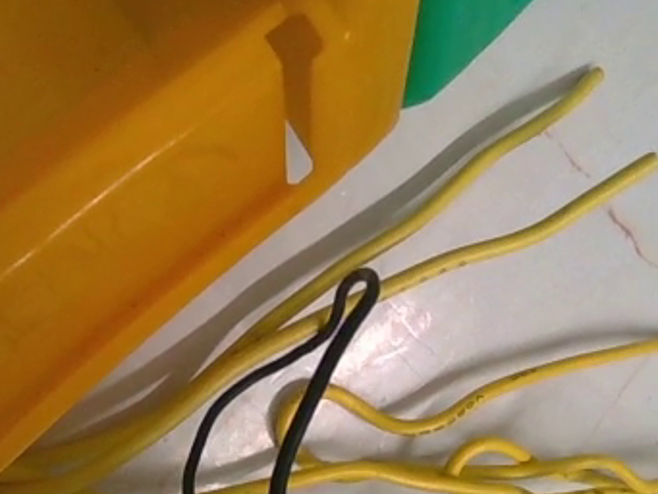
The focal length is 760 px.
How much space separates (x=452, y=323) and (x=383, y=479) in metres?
0.031

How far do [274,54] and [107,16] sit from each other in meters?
0.042

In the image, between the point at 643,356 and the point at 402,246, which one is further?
the point at 643,356

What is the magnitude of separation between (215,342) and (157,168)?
54mm

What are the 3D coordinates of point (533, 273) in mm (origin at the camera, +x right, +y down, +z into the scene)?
(39, 5, 148)

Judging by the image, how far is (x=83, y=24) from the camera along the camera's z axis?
0.102 m

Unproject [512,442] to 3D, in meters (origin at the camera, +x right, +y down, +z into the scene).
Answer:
(0.033, 0.035, 0.137)

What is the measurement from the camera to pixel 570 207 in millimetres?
149

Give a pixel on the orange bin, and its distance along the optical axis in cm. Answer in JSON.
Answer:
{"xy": [37, 230], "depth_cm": 6.3}

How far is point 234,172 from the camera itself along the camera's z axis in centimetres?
7.7

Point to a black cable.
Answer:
(305, 404)

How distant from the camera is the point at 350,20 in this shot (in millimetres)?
71

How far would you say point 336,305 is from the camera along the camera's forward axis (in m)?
0.121

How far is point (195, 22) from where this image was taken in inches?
3.10

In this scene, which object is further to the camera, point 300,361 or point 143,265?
point 300,361

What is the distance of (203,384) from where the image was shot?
11.2cm

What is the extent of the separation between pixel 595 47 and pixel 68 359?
0.395ft

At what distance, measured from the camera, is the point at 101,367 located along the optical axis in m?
0.077

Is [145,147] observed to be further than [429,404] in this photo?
No
